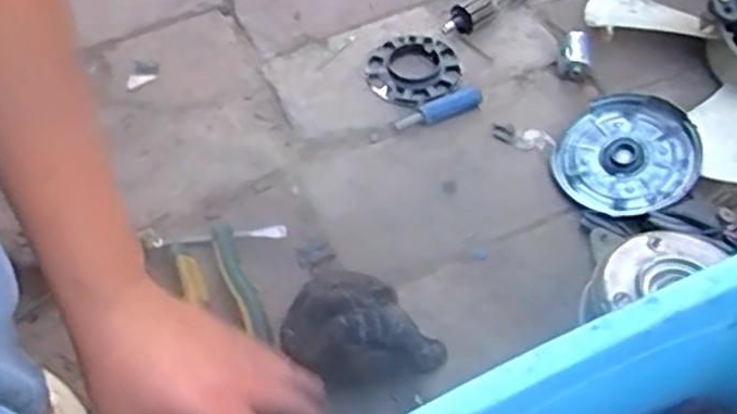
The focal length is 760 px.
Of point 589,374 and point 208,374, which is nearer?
point 589,374

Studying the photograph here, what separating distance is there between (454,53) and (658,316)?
36.3 centimetres

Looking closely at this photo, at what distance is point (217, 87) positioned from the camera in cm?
63.7

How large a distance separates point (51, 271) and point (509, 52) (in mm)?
422

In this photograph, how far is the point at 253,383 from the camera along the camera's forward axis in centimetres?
37.9

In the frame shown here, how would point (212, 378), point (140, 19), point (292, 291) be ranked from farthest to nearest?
point (140, 19)
point (292, 291)
point (212, 378)

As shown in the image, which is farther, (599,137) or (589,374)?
(599,137)

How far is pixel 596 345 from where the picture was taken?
1.052 feet

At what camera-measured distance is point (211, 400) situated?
1.192ft

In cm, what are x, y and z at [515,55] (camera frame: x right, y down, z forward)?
(12.3, -12.7, 64.1)

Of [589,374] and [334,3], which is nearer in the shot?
[589,374]

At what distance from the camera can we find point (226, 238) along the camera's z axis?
0.519 metres

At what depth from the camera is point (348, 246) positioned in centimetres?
53.9

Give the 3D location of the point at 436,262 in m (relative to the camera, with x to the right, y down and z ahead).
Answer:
(0.047, 0.038, 0.532)

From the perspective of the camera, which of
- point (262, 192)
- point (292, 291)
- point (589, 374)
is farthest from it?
point (262, 192)

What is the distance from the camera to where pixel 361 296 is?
18.75 inches

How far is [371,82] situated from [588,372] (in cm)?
35.6

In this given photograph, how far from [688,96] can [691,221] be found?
138 millimetres

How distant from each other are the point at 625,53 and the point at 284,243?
1.069ft

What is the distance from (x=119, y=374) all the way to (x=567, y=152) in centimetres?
36.0

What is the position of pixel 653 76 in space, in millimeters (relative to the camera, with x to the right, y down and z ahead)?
(229, -105, 621)

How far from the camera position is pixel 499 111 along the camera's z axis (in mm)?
606

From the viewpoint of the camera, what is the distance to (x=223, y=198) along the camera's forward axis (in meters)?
0.565
